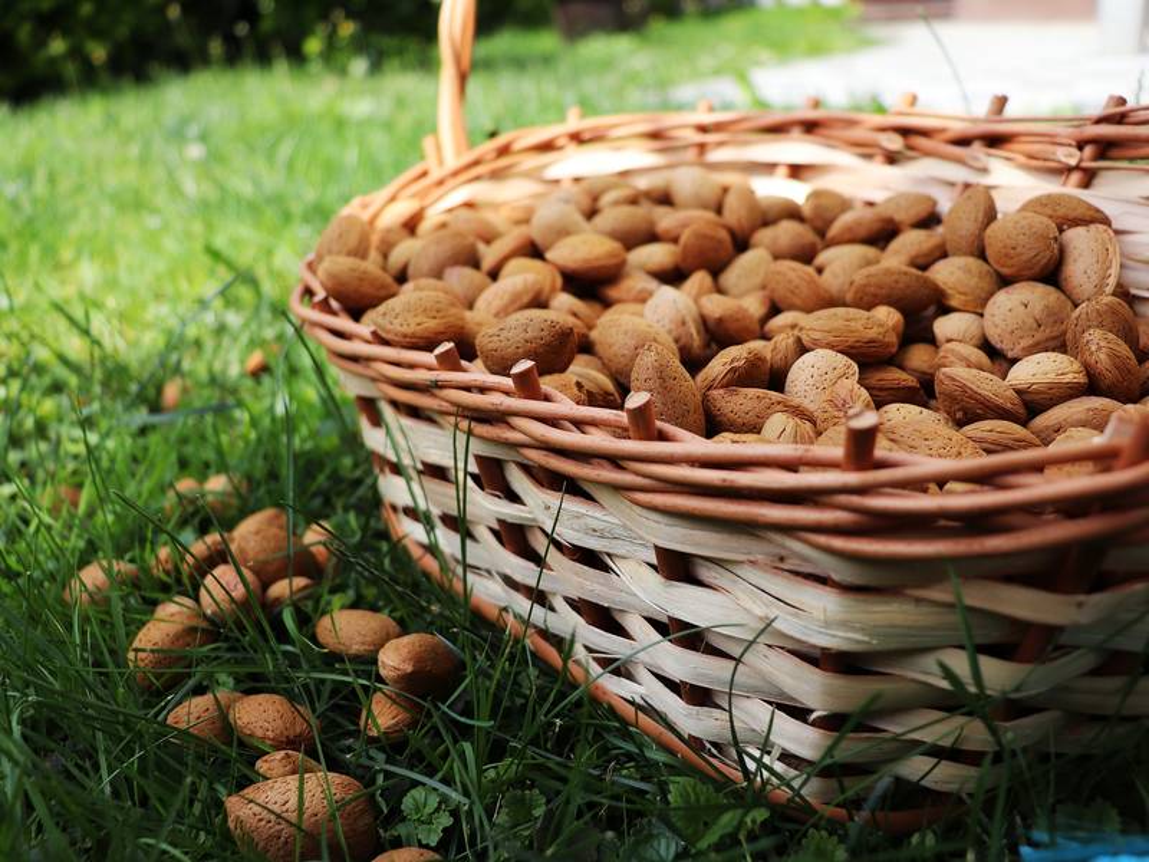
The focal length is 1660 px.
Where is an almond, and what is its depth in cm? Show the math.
Pixel: (747, 408)
Opposite edges: (705, 410), (806, 408)
Size in pixels = √((806 − 705)² + (410 − 408)²) = 101 px
Physical size ≈ 3.2 cm
Depth = focal length × physical size ÷ size in pixels = 1660 × 3.2 ÷ 101 = 52.6 cm
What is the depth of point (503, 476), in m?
0.523
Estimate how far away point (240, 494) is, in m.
0.654
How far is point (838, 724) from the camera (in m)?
0.466
